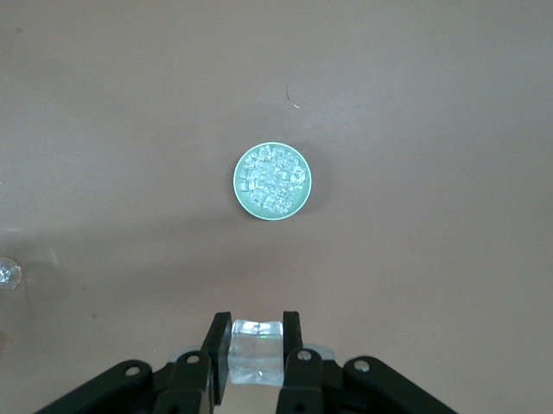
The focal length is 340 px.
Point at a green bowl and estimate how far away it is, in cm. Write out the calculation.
Position in the image: (300, 196)
Opposite edges: (233, 181), (311, 181)
Size in pixels = 311 - 233 = 78 px
Real size: about 13.6 cm
Distance = focal length * real size / size in pixels = 340 * 13.6 / 78 = 59.3 cm
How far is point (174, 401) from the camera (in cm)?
8.8
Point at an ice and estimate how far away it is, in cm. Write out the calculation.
Position in the image: (256, 361)
Opposite edges: (255, 322), (255, 383)
Size in pixels = 383 - 322 = 61 px
Real size: about 2.6 cm
Distance = focal length * real size / size in pixels = 340 * 2.6 / 61 = 14.5 cm
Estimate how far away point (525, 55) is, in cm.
58.4
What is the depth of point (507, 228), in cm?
63.4
